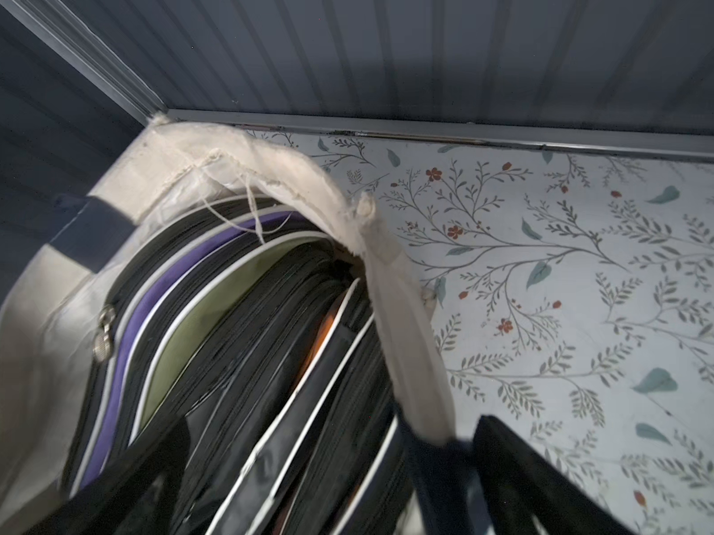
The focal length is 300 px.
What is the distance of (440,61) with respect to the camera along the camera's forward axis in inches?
12.87

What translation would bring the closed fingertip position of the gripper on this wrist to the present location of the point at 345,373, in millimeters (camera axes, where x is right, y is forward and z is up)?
(-1, 76, -7)

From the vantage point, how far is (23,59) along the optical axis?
396 mm

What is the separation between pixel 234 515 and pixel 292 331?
0.316ft

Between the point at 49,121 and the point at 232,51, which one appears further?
the point at 49,121

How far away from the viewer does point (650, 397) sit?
27.5cm

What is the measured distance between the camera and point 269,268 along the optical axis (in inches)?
7.54

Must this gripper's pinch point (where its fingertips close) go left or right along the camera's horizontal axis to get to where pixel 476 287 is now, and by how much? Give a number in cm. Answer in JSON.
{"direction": "right", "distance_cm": 13.2}

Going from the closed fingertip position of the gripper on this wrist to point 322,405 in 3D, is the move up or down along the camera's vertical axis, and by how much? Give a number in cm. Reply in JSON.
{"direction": "down", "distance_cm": 2.2}

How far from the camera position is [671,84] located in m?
0.293

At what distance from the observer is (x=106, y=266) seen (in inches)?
6.75

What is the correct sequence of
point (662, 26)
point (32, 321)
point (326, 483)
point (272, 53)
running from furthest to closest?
1. point (272, 53)
2. point (662, 26)
3. point (32, 321)
4. point (326, 483)

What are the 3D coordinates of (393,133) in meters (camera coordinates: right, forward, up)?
(0.048, 0.414, 0.172)

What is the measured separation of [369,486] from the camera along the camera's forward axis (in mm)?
156

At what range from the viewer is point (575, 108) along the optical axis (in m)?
0.337

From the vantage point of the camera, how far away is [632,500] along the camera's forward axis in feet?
0.858

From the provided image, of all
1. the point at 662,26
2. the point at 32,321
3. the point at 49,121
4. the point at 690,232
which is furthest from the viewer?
the point at 49,121

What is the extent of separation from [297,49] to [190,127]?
0.931 ft

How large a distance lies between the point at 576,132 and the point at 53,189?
752 millimetres

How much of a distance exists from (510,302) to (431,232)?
10.6cm

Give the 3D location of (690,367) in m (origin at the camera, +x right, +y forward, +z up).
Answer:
(0.278, 0.275, -0.078)

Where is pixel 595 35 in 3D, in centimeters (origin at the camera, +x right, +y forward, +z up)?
(20.4, 27.2, 18.7)

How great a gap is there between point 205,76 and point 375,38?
0.949 feet

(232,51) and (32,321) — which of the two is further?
(232,51)

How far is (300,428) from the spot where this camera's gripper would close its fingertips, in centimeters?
8.2

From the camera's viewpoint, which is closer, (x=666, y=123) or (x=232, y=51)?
(x=666, y=123)

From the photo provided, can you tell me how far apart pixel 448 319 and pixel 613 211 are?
7.51 inches
